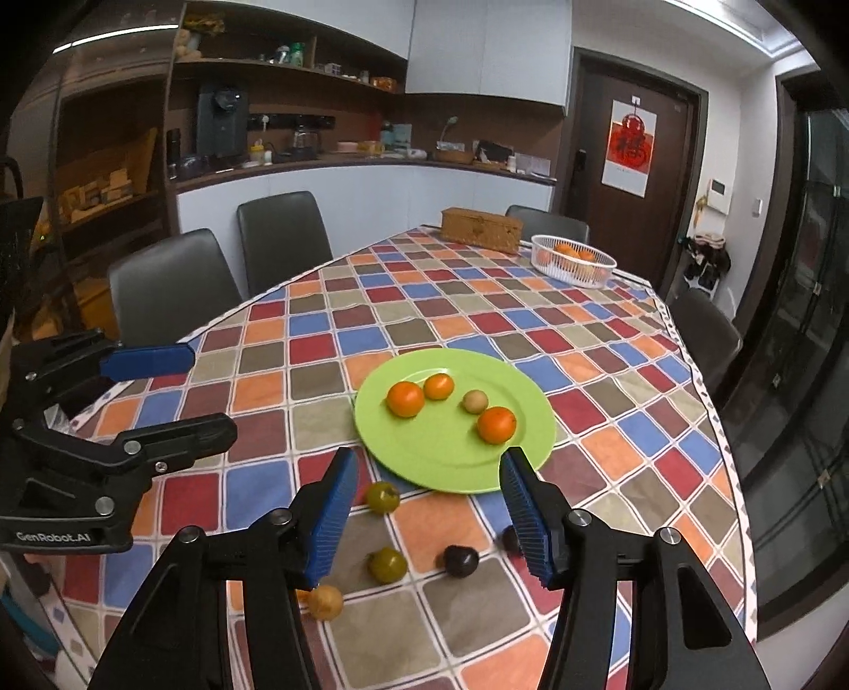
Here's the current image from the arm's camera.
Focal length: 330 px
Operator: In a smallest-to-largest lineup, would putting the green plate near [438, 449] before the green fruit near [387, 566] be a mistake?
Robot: yes
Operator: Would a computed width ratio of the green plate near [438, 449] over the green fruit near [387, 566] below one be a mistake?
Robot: yes
